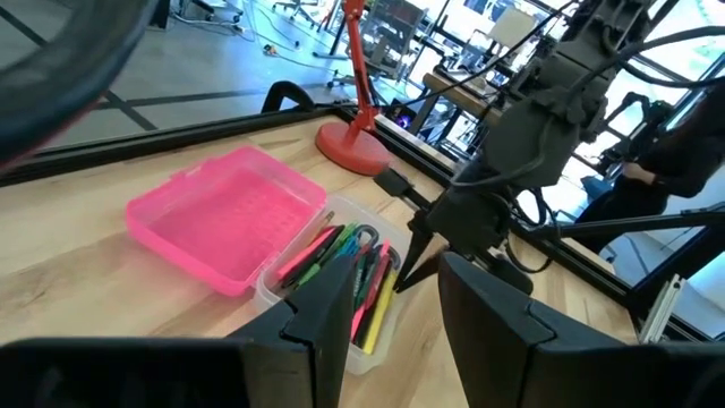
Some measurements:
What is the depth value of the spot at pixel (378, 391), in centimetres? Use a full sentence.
The estimated depth of the spot at pixel (378, 391) from the camera is 32.9 centimetres.
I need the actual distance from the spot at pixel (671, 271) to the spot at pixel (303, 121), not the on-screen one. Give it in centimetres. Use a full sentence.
The spot at pixel (671, 271) and the spot at pixel (303, 121) sit about 73.5 centimetres from each other.
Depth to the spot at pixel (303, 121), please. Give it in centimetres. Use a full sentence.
The estimated depth of the spot at pixel (303, 121) from the camera is 72.4 centimetres.
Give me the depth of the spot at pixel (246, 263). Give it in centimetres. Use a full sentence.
The z-distance from the camera to the spot at pixel (246, 263) is 37.5 centimetres.
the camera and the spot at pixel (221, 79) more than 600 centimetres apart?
no
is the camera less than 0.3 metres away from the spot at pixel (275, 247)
no
